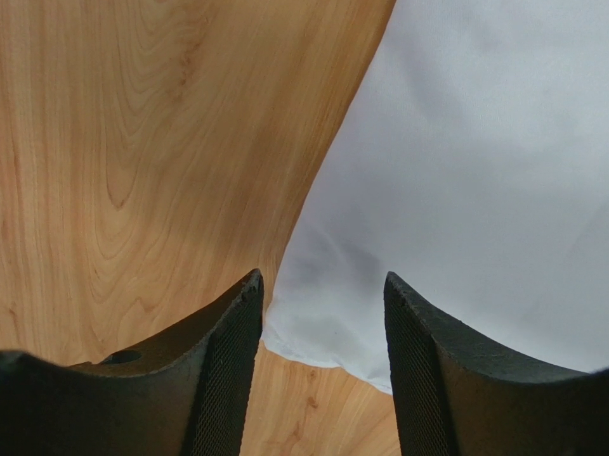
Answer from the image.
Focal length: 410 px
* **pixel <393, 97> depth estimate:** 14cm.
* **pixel <333, 156> vs pixel <432, 398> depth delta:** 7cm.
* **far object pixel <366, 241> vs pixel <441, 432>:** Pixel <366, 241>.
* **pixel <230, 182> camera distance:** 16cm.
* **pixel <7, 50> camera depth:** 16cm.
